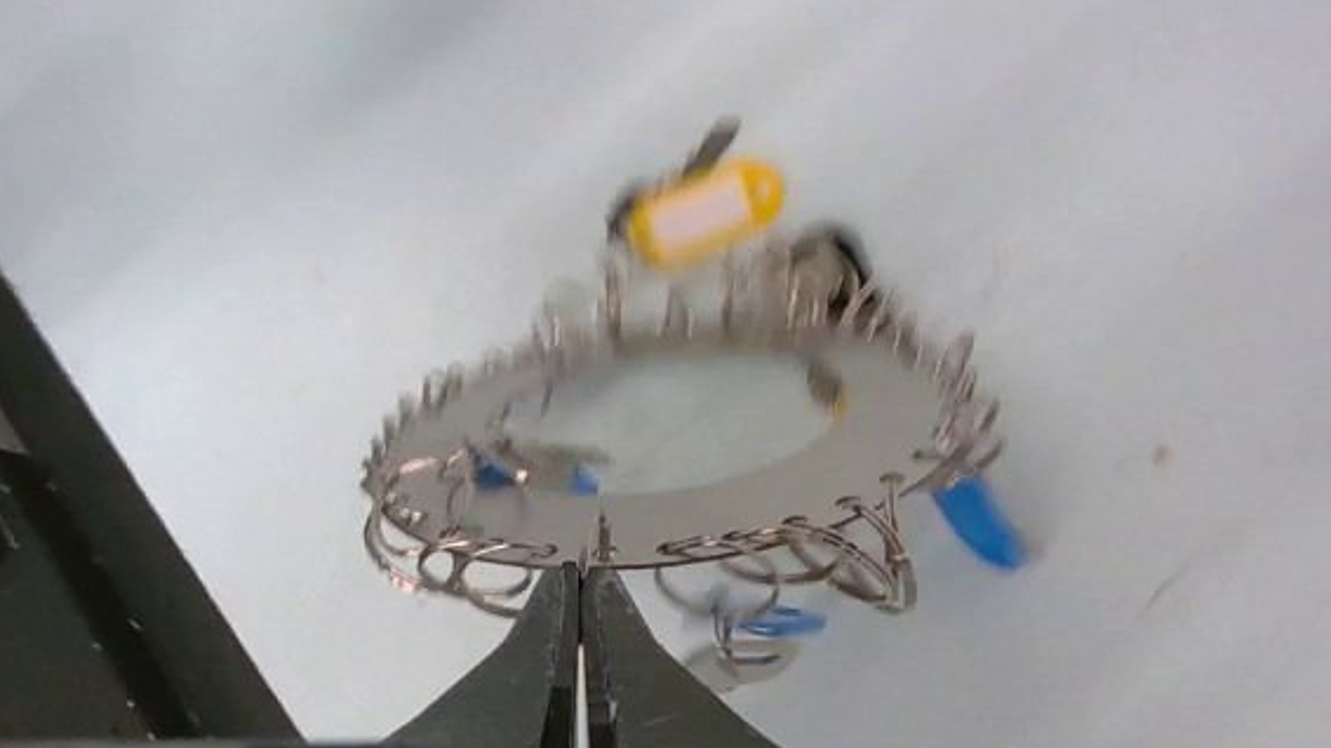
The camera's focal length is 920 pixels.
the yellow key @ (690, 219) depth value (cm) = 29.1
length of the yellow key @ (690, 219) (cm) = 5.0
